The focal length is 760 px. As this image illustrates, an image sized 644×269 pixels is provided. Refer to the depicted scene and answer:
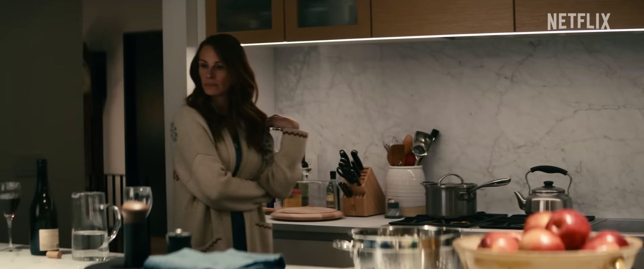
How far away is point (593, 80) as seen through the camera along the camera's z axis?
3439 millimetres

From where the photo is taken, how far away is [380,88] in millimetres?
3811

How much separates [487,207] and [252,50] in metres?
1.38

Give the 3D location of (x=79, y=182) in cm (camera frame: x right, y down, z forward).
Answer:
(-117, 23, 368)

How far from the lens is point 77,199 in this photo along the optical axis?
214cm

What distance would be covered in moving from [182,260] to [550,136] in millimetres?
2354

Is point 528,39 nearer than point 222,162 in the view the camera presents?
No

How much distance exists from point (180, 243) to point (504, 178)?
215cm

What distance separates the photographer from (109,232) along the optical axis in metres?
3.73

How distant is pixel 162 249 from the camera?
137 inches

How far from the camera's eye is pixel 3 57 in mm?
3793

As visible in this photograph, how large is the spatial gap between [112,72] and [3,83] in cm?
68

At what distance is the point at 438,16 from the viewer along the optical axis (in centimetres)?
324

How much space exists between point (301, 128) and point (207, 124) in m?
1.23

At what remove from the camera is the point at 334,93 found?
391 cm

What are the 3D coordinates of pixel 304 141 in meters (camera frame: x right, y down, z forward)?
(-0.07, 0.03, 2.95)

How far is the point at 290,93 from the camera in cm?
402

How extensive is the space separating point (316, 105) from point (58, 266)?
6.59ft

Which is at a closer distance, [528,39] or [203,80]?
[203,80]

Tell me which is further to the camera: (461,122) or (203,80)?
(461,122)

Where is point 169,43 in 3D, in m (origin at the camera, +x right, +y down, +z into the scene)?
(-0.70, -0.42, 3.52)
